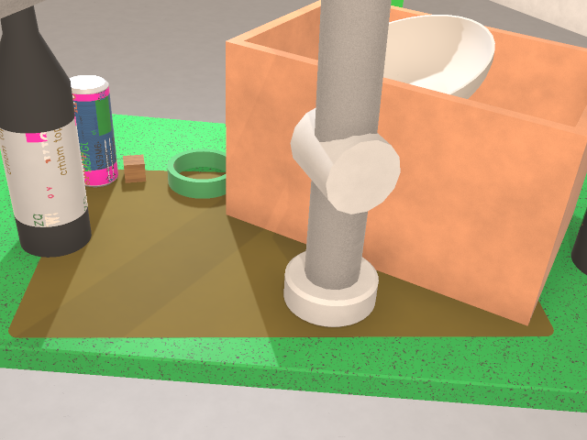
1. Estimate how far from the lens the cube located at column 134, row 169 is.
Approx. 0.885m
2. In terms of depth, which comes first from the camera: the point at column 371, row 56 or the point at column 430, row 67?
The point at column 371, row 56
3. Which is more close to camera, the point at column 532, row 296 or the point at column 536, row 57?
The point at column 532, row 296
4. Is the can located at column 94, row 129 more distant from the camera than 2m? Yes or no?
No
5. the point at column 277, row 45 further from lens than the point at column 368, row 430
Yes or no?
No
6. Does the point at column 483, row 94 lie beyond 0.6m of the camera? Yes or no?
Yes
